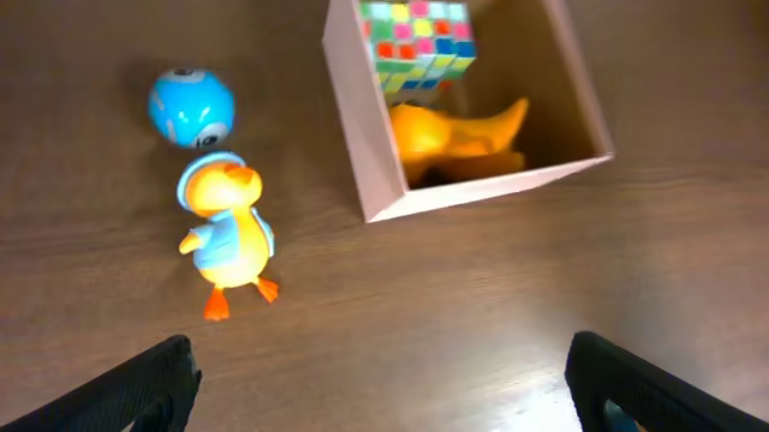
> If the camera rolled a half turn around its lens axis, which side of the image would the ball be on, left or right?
right
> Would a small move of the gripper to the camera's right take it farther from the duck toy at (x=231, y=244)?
yes
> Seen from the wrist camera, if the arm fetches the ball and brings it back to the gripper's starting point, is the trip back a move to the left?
no
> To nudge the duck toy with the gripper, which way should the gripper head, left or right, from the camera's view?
left
